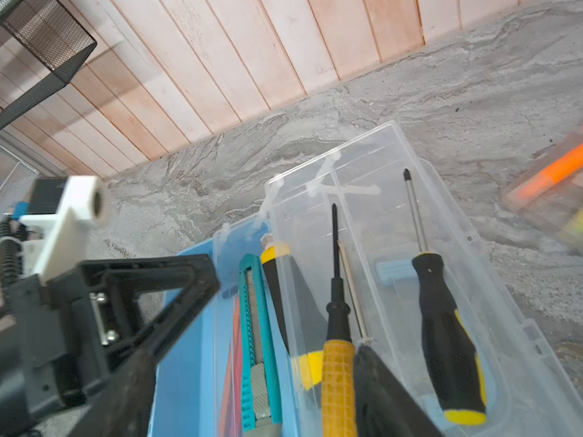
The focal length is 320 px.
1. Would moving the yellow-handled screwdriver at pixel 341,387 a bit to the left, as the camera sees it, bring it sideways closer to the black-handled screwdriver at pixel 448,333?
No.
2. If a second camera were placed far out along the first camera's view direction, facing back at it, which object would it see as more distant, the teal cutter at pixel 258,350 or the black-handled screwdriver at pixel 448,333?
The black-handled screwdriver.
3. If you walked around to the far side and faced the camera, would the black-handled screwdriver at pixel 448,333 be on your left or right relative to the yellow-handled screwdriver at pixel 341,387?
Left.
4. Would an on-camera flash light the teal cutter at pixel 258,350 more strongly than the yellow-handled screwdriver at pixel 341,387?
No.
